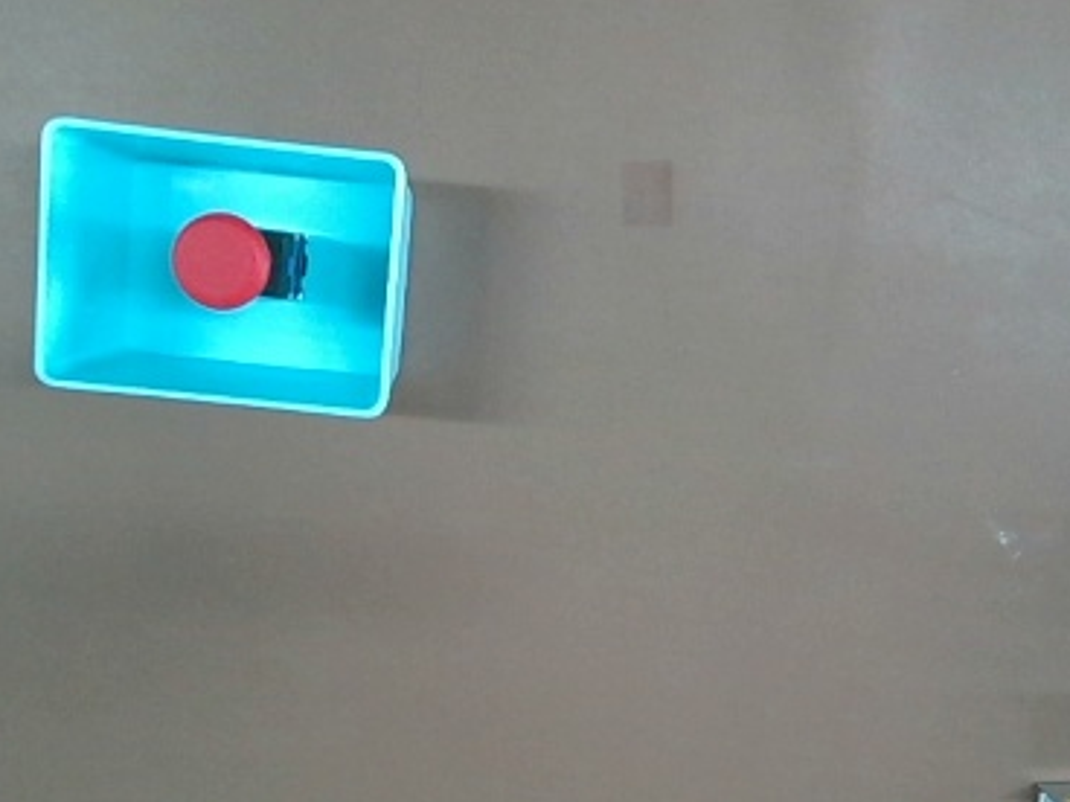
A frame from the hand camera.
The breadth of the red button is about 0.04 m.
